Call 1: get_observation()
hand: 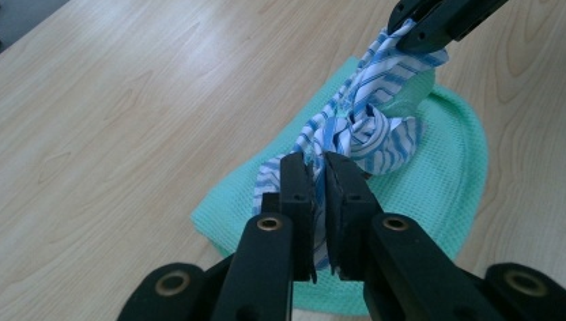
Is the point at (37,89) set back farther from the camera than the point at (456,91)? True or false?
true

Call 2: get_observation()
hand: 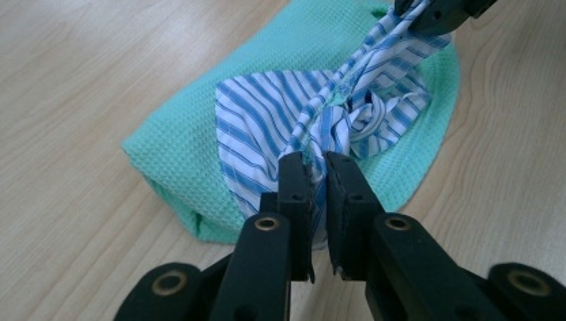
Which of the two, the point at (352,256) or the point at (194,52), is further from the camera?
point at (194,52)

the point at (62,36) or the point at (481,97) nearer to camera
point at (481,97)

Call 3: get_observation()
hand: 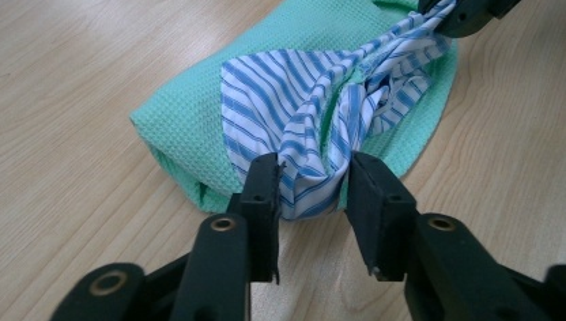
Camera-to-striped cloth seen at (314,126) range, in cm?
11.7

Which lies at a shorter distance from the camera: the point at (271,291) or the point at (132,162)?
point at (271,291)

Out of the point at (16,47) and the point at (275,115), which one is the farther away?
point at (16,47)

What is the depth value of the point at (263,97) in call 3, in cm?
13.7

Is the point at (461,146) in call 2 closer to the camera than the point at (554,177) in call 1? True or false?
true

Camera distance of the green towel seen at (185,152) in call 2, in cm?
14.0

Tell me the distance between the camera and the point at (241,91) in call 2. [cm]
15.1

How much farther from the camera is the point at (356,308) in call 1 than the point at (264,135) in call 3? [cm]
3.6

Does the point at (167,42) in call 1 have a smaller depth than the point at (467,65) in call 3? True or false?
false

